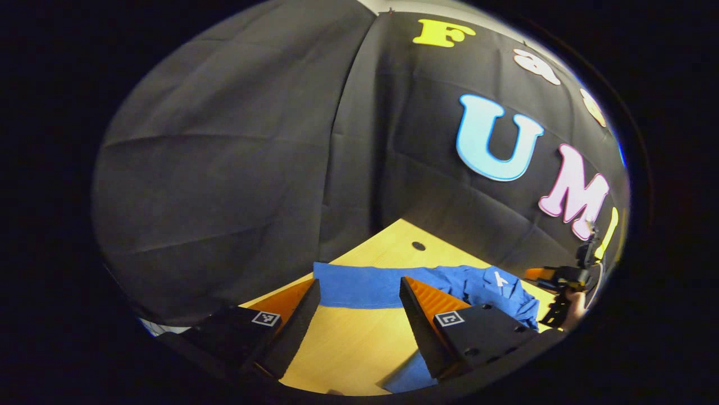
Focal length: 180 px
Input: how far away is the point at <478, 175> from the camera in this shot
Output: 53.1 centimetres.
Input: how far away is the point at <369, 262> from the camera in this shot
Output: 46.6 centimetres.
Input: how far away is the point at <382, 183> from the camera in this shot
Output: 78.3 centimetres.
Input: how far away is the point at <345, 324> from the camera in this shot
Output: 25.8 centimetres.
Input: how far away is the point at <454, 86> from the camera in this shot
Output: 45.3 centimetres.
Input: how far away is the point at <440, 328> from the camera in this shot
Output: 6.0 centimetres.
